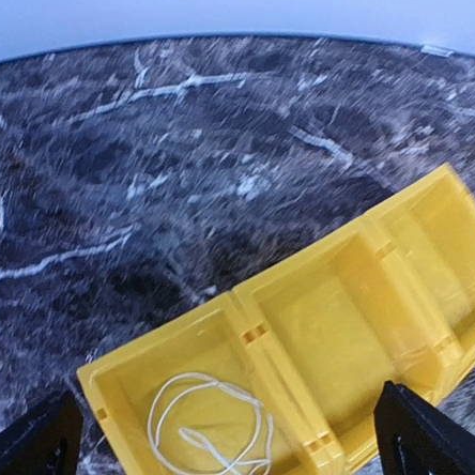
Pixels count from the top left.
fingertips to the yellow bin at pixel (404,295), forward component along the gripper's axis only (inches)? 5.6 inches
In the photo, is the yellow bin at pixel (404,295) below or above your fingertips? above
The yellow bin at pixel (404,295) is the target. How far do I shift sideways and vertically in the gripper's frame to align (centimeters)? 13.4 centimeters right, then 6.6 centimeters down
